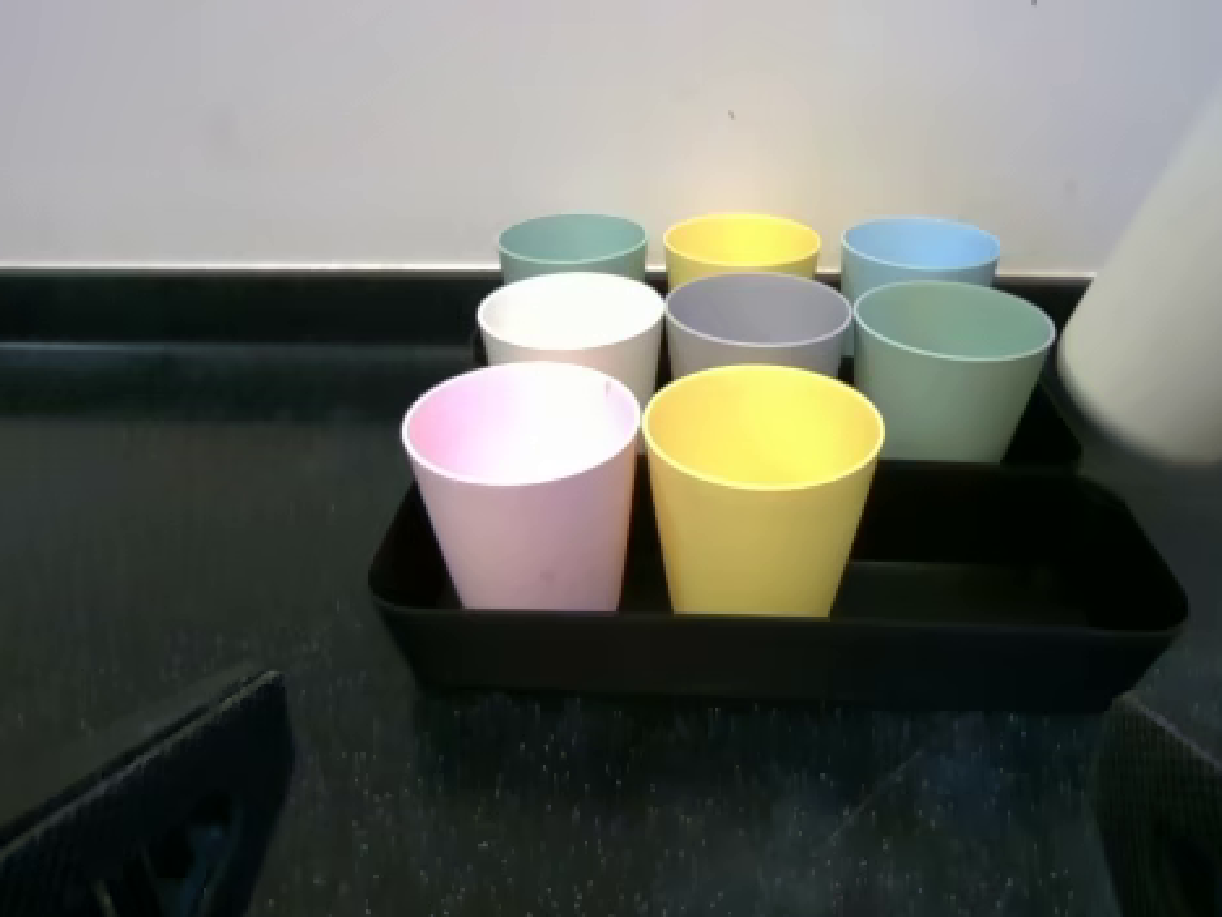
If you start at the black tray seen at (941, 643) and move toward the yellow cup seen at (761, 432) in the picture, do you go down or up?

Up

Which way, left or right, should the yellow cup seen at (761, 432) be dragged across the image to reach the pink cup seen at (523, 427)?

Left

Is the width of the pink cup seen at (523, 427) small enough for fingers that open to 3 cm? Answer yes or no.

No

